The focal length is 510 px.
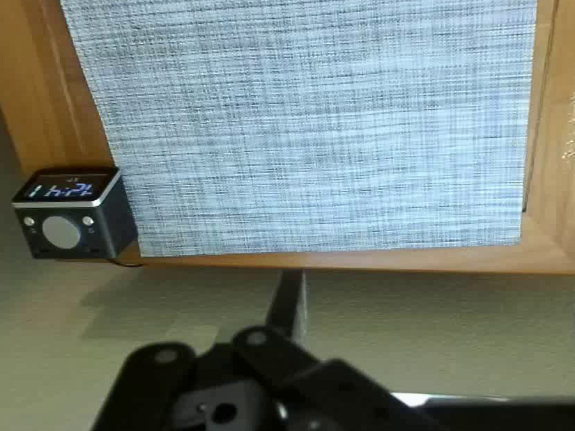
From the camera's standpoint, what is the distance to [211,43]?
51.5 centimetres

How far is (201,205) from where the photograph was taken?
0.602 m

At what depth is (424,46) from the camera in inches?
18.56

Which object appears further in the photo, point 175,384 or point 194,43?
point 194,43

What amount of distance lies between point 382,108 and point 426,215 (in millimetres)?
131

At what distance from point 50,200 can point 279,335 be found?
1.638 ft

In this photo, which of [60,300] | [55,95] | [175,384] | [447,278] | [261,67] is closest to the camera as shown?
[175,384]

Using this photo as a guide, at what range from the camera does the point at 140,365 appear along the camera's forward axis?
10.8 cm

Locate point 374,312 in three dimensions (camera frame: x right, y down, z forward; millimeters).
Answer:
(110, 122, 633)

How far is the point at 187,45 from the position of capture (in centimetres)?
52.1

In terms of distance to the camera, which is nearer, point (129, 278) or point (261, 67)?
point (261, 67)

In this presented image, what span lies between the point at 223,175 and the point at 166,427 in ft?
1.632

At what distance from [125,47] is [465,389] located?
498 mm

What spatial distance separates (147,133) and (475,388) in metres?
0.446

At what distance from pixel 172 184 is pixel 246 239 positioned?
0.104m

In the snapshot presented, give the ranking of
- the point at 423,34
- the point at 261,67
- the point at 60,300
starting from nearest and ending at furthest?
the point at 423,34 < the point at 261,67 < the point at 60,300

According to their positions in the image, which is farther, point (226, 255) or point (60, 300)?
point (60, 300)

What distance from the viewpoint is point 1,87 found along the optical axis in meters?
0.581

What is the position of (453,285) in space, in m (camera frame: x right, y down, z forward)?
(0.217, 0.091, 0.648)

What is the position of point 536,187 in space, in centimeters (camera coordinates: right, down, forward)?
(26.1, -2.9, 51.2)

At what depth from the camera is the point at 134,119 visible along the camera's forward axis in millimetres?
568

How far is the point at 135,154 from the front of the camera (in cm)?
58.7

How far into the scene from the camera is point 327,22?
48.1 cm
